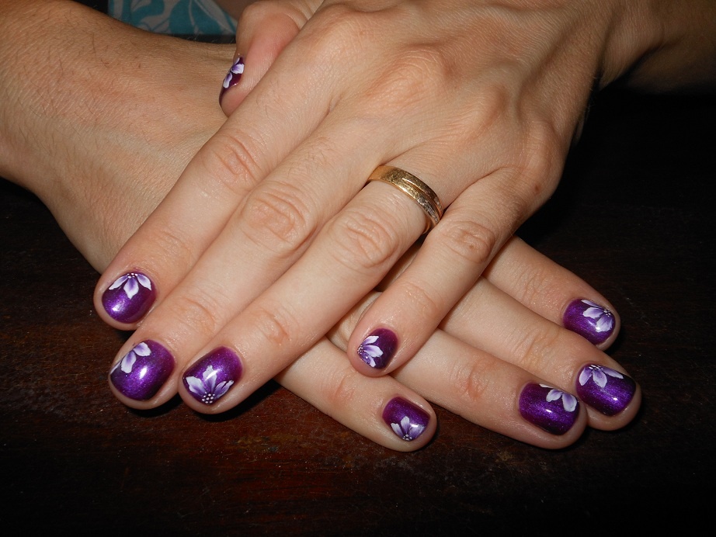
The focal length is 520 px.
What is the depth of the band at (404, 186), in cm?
12.7
